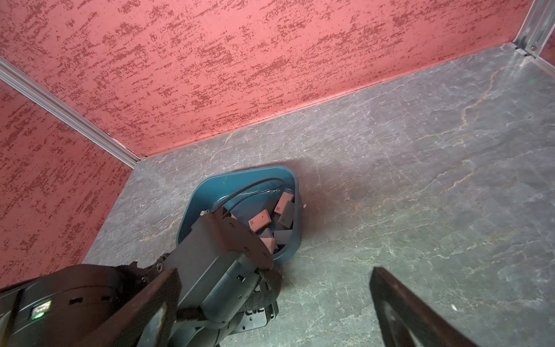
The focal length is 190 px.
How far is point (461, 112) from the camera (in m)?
0.363
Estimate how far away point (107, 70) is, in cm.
52.1
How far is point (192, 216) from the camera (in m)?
0.417
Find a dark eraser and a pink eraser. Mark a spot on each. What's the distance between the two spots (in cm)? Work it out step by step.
Dark eraser: at (286, 219), depth: about 36.5 cm
Pink eraser: at (286, 198), depth: about 39.6 cm
Gap across the image: about 3.4 cm
Depth gap = 39.6 - 36.5 = 3.1 cm
Total distance = sqrt(gap across the image^2 + depth gap^2) = sqrt(3.4^2 + 3.1^2) = 4.6 cm
